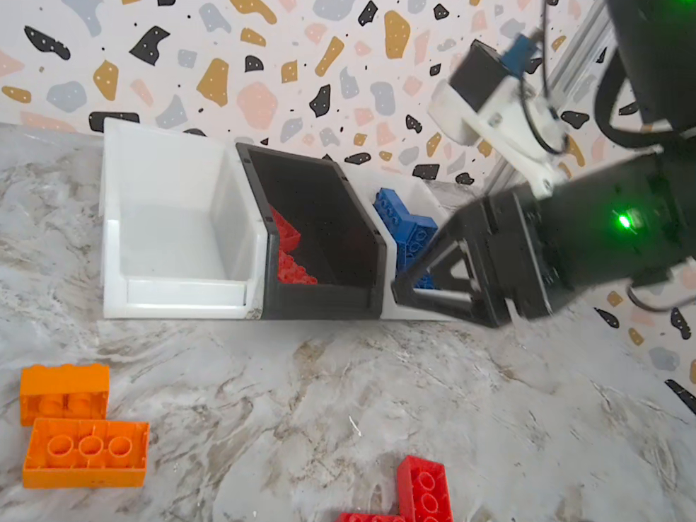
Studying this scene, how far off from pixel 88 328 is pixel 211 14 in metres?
0.37

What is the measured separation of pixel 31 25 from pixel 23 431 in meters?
0.39

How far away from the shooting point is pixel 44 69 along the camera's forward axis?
50.5 centimetres

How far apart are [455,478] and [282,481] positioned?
0.492 feet

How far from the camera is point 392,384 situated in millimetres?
435

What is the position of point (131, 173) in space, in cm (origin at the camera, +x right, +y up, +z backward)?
(-21.0, 7.7, -45.7)

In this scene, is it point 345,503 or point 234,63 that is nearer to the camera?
point 345,503

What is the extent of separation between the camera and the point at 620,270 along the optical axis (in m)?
0.24

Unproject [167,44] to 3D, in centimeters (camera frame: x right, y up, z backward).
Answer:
(-20.6, 22.7, -54.5)

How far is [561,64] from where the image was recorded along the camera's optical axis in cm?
81.8

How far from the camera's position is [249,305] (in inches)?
15.18

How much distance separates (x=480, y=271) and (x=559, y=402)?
333mm

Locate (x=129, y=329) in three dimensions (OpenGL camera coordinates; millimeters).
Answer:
(-172, -51, -363)

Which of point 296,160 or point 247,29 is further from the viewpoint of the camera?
point 247,29

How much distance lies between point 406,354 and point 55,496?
1.022 feet

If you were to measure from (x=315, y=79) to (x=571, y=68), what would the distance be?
44.5 cm

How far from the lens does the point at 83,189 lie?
46.3cm

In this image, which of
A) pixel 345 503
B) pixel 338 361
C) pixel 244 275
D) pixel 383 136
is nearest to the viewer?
pixel 345 503

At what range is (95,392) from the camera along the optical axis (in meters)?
0.29

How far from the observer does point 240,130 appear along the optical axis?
65.0 centimetres

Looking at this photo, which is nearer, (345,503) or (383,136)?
(345,503)

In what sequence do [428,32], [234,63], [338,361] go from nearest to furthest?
[338,361]
[234,63]
[428,32]

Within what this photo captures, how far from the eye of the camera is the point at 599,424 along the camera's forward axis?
51.8 centimetres
